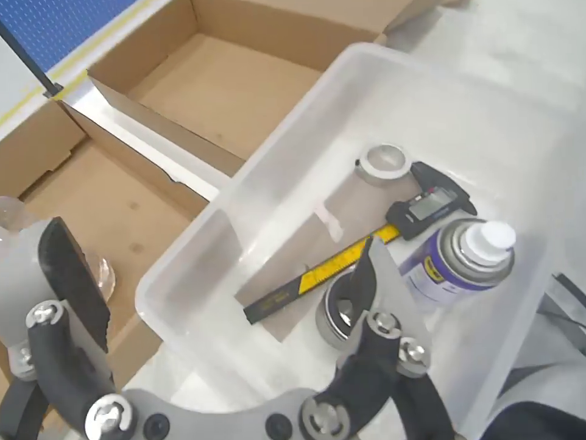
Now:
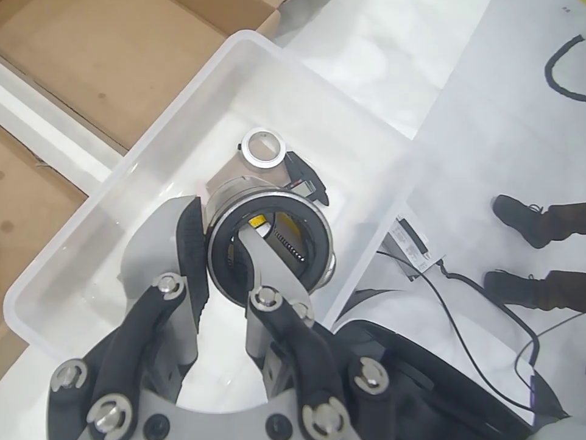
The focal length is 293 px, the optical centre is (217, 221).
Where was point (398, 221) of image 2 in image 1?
[554, 277]
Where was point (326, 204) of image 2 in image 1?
[473, 214]
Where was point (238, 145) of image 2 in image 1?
[356, 161]
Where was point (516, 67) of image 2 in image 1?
out of view
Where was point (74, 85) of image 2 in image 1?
[196, 131]
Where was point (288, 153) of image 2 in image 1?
[415, 163]
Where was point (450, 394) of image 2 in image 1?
out of view
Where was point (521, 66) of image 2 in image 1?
out of view
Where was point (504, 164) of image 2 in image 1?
out of view
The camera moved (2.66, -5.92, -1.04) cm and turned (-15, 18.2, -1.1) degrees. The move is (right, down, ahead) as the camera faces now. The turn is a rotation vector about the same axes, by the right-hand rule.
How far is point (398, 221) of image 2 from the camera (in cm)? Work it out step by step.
Same point in image 1: (554, 277)
Lens distortion: too large to triangulate
Depth ≈ 103.9 cm
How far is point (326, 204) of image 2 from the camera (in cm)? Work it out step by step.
Same point in image 1: (473, 214)
Lens distortion: too large to triangulate
Depth ≈ 32.2 cm
